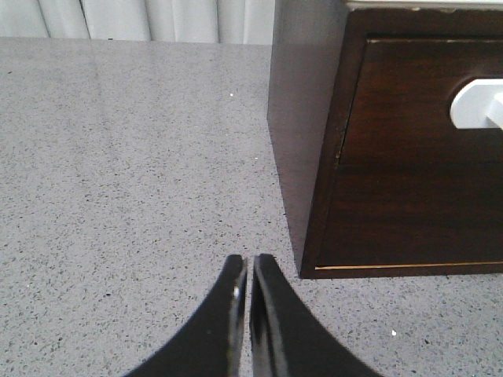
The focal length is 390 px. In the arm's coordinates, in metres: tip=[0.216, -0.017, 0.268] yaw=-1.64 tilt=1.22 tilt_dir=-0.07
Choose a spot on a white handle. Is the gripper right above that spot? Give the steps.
White handle: pixel (477, 105)
Spot straight below the gripper: below the picture
Gap right in the picture ≈ 0.122 m
Gap up in the picture ≈ 0.118 m
Picture right, in the arm's axes = (cos(yaw), sin(yaw)) = (cos(-1.64), sin(-1.64)) = (-0.069, -0.998)
Picture up, in the arm's axes = (-sin(yaw), cos(yaw)) = (0.998, -0.069)
Move = gap right * picture right + gap up * picture up = 0.122 * (-0.069, -0.998) + 0.118 * (0.998, -0.069) = (0.109, -0.130) m
Goal = tip + move = (0.216, -0.017) + (0.109, -0.130) = (0.325, -0.147) m
Length of the move = sqrt(0.109^2 + (-0.130)^2) = 0.170 m
Lined up (within 0.02 m)? 0.170 >= 0.02, so no
